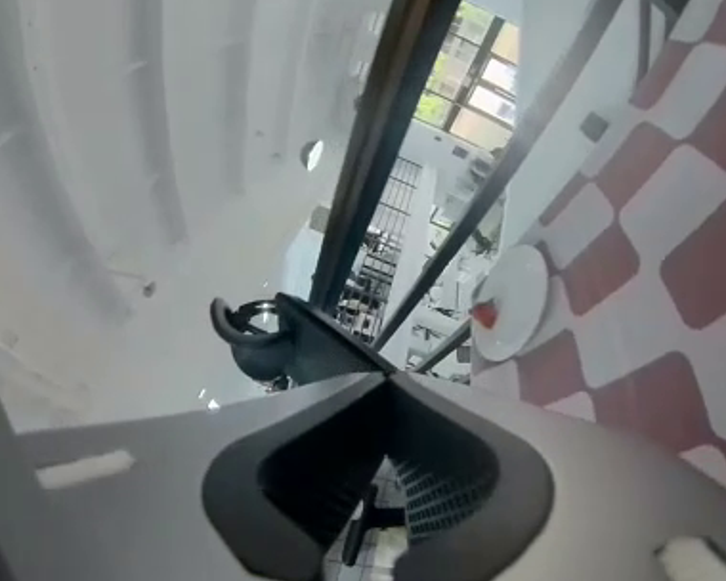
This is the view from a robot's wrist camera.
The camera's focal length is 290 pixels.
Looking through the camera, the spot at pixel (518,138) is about 376 millimetres away.
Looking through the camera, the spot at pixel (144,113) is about 2648 millimetres away.
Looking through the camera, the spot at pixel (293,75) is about 4357 millimetres away.
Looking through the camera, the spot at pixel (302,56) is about 4198 millimetres away.
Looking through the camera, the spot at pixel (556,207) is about 337 millimetres away.
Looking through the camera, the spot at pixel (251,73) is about 3673 millimetres away.
